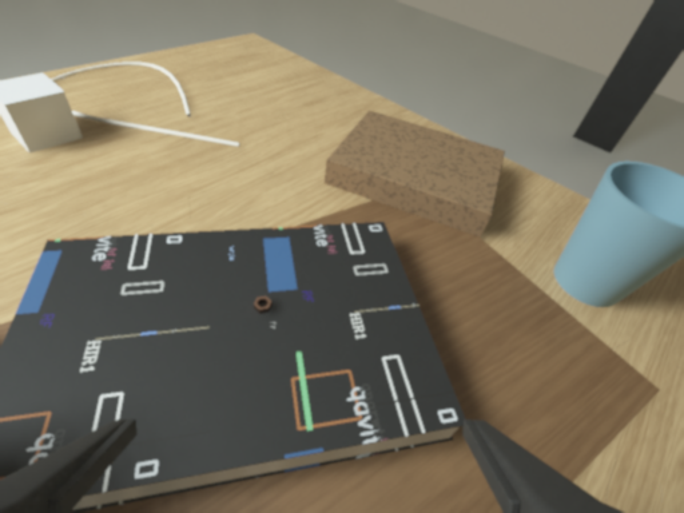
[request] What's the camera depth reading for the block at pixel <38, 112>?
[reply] 355 mm
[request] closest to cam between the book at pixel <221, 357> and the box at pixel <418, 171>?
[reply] the book
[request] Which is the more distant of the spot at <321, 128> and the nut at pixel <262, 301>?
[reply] the spot at <321, 128>
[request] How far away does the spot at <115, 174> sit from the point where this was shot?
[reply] 361 mm
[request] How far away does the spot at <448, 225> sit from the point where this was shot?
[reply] 362 mm
